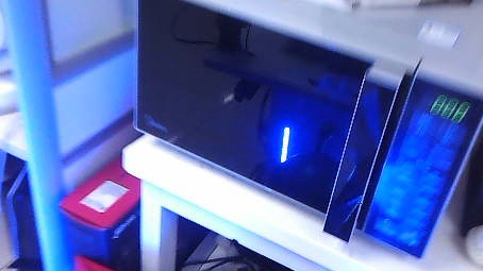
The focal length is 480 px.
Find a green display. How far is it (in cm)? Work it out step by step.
Pixel: (445, 106)
Edge pixels: (433, 101), (465, 114)
Size in pixels = √((465 - 433)² + (114 - 101)²) = 35 px
Real size ≈ 3.4 cm
Depth = focal length × real size / size in pixels = 480 × 3.4 / 35 = 46.6 cm
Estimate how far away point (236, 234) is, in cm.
73.3
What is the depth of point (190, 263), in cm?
107.8
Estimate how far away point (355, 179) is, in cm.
57.4
